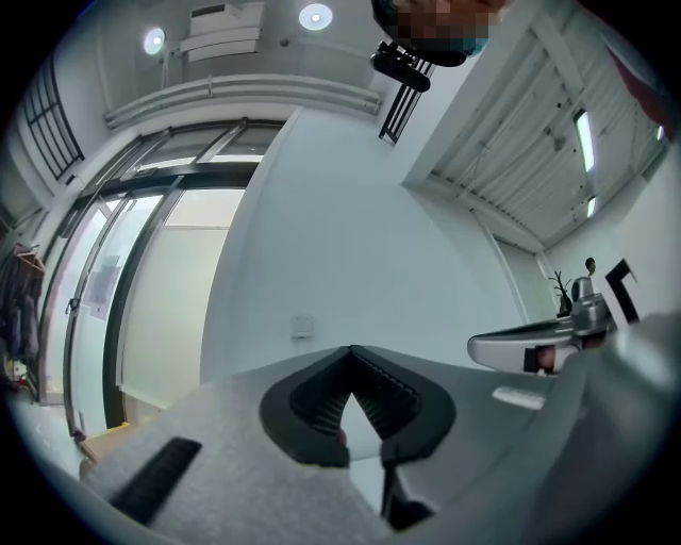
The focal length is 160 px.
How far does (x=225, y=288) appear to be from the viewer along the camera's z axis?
536 millimetres

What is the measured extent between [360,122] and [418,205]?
2.127 meters

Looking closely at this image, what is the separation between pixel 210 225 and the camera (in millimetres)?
993

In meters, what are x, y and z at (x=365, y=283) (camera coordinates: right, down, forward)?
(0.095, 0.064, 0.744)

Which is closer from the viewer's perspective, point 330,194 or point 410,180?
point 330,194

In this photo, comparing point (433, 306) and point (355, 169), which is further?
point (355, 169)

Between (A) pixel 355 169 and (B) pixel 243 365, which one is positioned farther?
(A) pixel 355 169

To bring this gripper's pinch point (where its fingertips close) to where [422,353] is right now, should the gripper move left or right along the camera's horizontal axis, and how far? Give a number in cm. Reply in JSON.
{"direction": "right", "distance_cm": 35.2}

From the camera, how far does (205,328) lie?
0.449 meters

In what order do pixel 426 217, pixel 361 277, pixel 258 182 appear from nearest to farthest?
pixel 361 277 < pixel 258 182 < pixel 426 217

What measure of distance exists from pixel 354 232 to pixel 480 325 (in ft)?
3.294

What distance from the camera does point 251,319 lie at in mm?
537

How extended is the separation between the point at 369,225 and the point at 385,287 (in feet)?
1.315

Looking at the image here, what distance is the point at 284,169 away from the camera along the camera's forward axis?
38.38 inches

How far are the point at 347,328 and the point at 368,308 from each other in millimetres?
134

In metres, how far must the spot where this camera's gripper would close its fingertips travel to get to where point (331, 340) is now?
0.530

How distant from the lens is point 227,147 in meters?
1.569

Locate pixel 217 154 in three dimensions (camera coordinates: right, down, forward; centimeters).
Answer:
(-161.9, -146.4, 143.9)

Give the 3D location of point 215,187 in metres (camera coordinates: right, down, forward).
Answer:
(-1.236, -0.784, 1.176)

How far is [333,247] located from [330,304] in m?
0.291

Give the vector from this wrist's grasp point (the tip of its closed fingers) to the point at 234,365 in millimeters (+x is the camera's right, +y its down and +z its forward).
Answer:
(-397, 284, 337)

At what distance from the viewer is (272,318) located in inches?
22.19

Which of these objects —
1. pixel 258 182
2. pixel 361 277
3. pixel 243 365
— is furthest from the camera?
pixel 258 182

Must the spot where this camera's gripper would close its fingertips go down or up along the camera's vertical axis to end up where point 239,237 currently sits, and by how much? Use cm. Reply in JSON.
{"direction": "up", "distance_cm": 20.2}

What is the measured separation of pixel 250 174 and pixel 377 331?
1.635 meters

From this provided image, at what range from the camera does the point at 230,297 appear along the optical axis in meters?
0.534

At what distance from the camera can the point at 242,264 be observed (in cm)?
61.6
